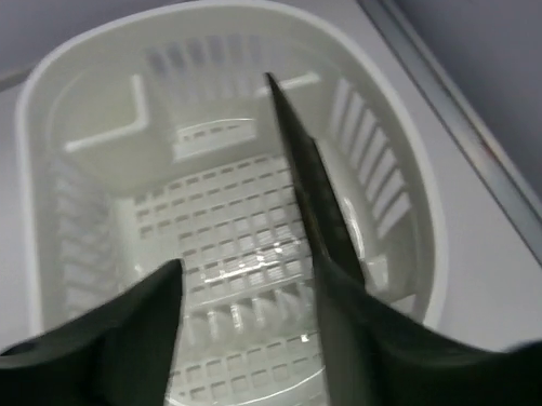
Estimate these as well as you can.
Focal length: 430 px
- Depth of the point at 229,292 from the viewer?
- roughly 46.2 cm
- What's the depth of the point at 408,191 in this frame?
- roughly 36.6 cm
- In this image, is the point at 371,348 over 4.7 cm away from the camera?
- yep
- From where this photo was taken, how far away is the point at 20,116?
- roughly 38.2 cm
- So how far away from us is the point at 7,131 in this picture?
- roughly 58.6 cm
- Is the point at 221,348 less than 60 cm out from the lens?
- yep
